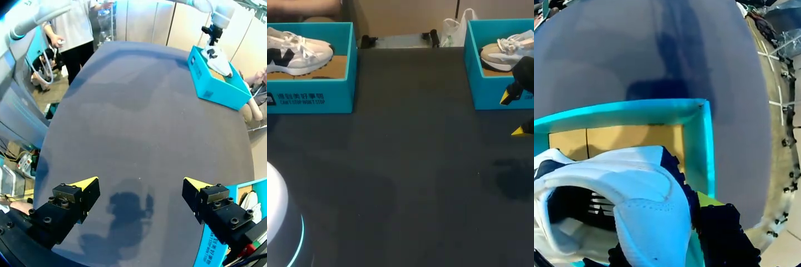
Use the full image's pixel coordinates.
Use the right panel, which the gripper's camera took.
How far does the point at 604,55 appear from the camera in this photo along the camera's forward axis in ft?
0.872

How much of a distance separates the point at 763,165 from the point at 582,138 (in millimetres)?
446

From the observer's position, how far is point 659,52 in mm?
269

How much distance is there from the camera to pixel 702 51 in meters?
0.272

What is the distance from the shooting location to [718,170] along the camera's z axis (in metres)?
0.269

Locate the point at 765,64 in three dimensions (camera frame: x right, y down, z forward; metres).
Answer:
(1.070, -0.825, 1.062)

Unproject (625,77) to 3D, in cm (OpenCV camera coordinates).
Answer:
(-9.4, -12.3, 26.7)

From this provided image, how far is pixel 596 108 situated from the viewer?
126mm

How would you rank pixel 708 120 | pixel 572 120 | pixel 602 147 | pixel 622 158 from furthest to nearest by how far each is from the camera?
1. pixel 602 147
2. pixel 572 120
3. pixel 708 120
4. pixel 622 158

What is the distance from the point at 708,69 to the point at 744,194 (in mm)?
323

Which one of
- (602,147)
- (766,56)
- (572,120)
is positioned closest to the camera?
(572,120)

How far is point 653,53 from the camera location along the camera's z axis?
269mm

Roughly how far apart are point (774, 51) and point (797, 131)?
3.152 ft

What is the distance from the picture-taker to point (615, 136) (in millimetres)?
259

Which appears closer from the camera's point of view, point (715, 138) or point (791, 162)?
point (715, 138)

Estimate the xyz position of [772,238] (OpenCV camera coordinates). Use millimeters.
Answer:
(1544, 1614, 1045)

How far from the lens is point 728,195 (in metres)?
0.269

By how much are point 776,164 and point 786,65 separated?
4.459 feet

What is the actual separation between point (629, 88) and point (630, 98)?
0.074 feet

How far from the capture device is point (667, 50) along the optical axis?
27.0cm

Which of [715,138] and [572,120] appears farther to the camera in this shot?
[715,138]

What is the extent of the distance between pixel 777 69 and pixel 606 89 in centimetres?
179.0

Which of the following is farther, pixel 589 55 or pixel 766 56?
pixel 766 56
